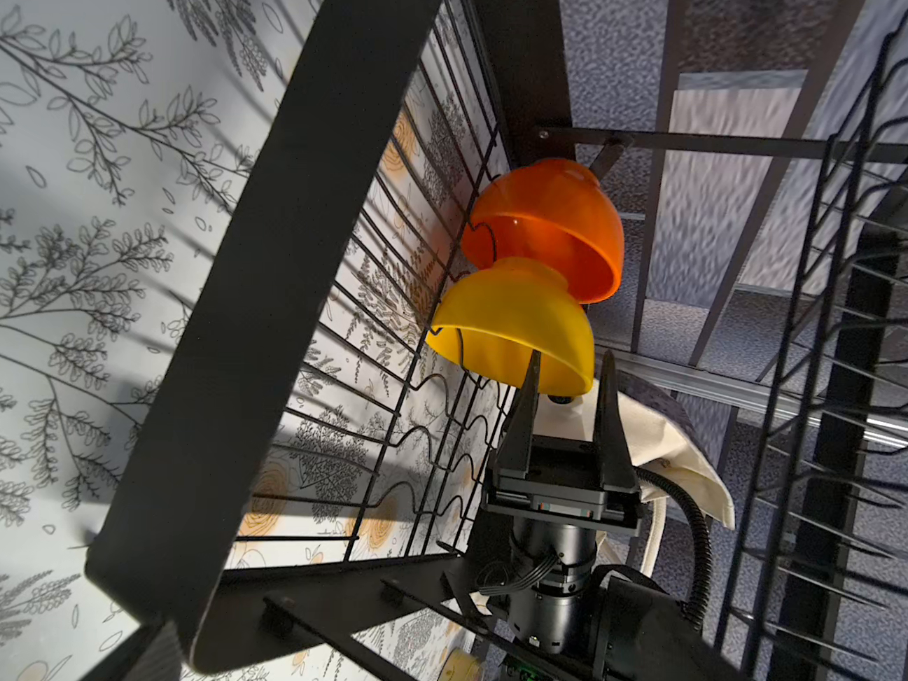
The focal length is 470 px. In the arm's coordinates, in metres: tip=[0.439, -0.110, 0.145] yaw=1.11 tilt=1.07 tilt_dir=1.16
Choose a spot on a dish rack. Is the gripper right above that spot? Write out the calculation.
Dish rack: pixel (301, 253)
Spot straight below the gripper: (201, 527)
Offset right in the picture ≈ 0.046 m
Offset up in the picture ≈ 0.058 m
Picture right, in the arm's axes = (cos(yaw), sin(yaw)) = (cos(1.11), sin(1.11)) = (0.445, 0.896)
Picture up, in the arm's axes = (-sin(yaw), cos(yaw)) = (-0.896, 0.445)
Move = offset right · picture right + offset up · picture up = 0.046 · (0.445, 0.896) + 0.058 · (-0.896, 0.445) = (-0.031, 0.067) m
New position = tip + move = (0.439, -0.110) + (-0.031, 0.067) = (0.408, -0.043) m
Distance to move = √((-0.031)² + 0.067²) = 0.074 m
Lined up (within 0.02 m)? 0.074 ≥ 0.02, so no
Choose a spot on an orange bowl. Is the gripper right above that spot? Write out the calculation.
Orange bowl: pixel (544, 215)
Spot straight below the gripper: (201, 527)
Offset right in the picture ≈ 0.219 m
Offset up in the picture ≈ 0.047 m
Picture right, in the arm's axes = (cos(yaw), sin(yaw)) = (cos(1.11), sin(1.11)) = (0.445, 0.896)
Picture up, in the arm's axes = (-sin(yaw), cos(yaw)) = (-0.896, 0.445)
Move = offset right · picture right + offset up · picture up = 0.219 · (0.445, 0.896) + 0.047 · (-0.896, 0.445) = (0.055, 0.217) m
New position = tip + move = (0.439, -0.110) + (0.055, 0.217) = (0.494, 0.107) m
Distance to move = √(0.055² + 0.217²) = 0.224 m
Lined up (within 0.02 m)? 0.224 ≥ 0.02, so no
